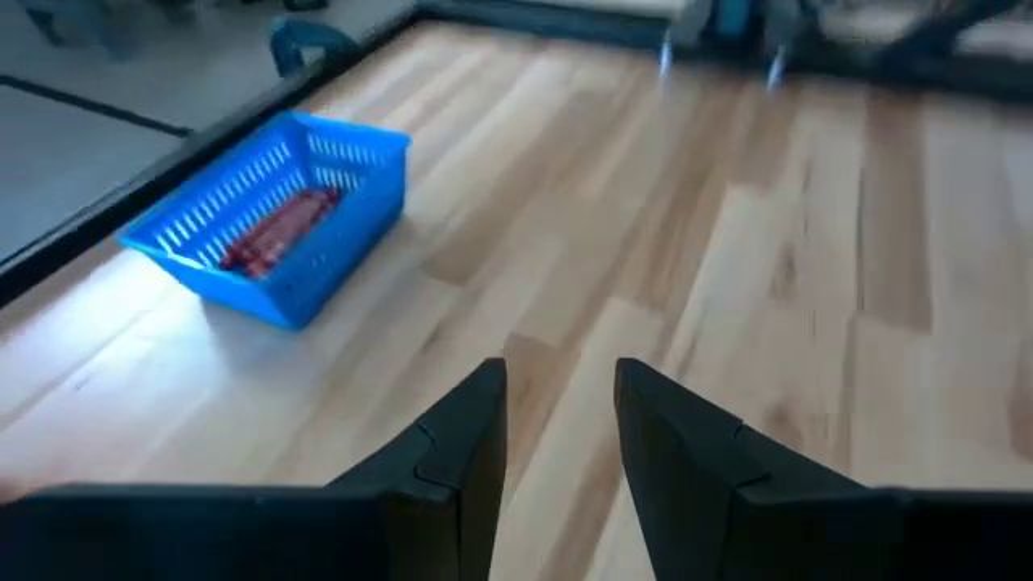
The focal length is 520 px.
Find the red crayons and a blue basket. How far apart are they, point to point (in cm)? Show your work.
Red crayons: at (278, 231), depth ~ 36.5 cm
Blue basket: at (342, 242), depth ~ 32.4 cm
Gap across the image ~ 6.1 cm
Depth gap = 36.5 - 32.4 = 4.1 cm
Straight-line distance = sqrt(gap across the image**2 + depth gap**2) = sqrt(6.1**2 + 4.1**2) = 7.3 cm
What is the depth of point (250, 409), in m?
0.282
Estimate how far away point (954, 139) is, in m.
0.428
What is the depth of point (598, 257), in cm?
35.1
